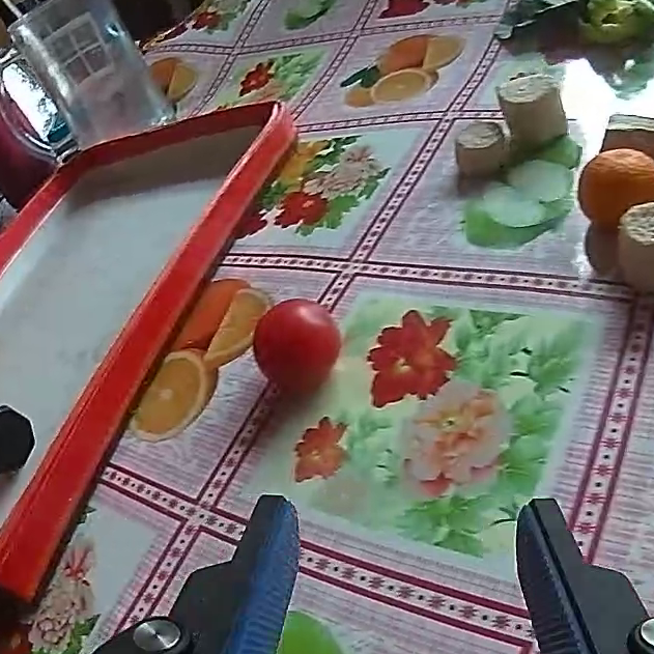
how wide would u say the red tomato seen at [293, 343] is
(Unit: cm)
3.1 cm

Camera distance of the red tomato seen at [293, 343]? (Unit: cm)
21.7 cm

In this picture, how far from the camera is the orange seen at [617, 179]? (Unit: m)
0.219 m

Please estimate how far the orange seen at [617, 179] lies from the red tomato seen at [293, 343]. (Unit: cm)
13.1 cm

